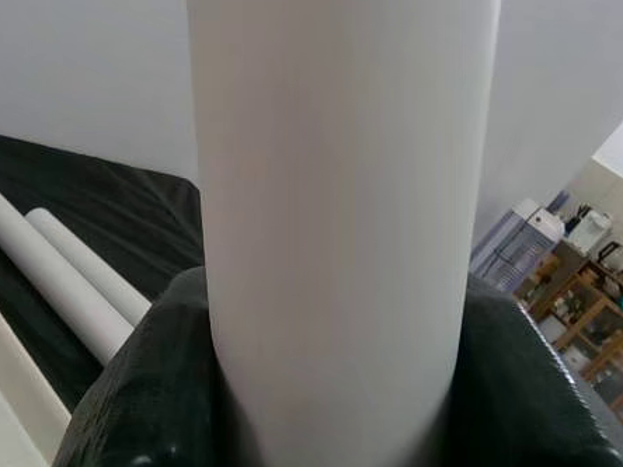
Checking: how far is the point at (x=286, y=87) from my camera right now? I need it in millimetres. about 55 millimetres
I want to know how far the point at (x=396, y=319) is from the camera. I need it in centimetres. about 5.9 centimetres
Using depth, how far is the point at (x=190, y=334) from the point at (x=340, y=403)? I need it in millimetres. about 19 millimetres
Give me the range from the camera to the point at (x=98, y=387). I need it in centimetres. about 5.9 centimetres
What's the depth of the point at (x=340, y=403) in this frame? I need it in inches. about 2.4 inches
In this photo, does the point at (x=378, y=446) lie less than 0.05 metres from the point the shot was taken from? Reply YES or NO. NO
